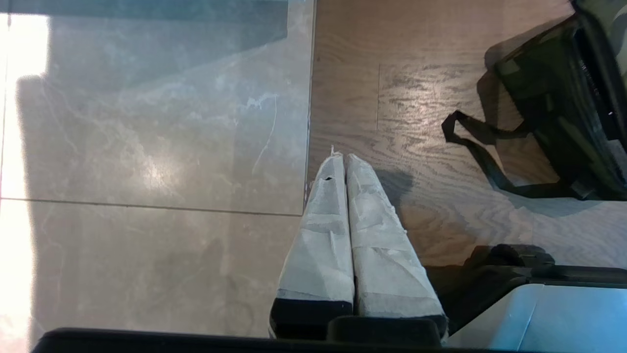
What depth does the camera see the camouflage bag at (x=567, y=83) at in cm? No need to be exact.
45
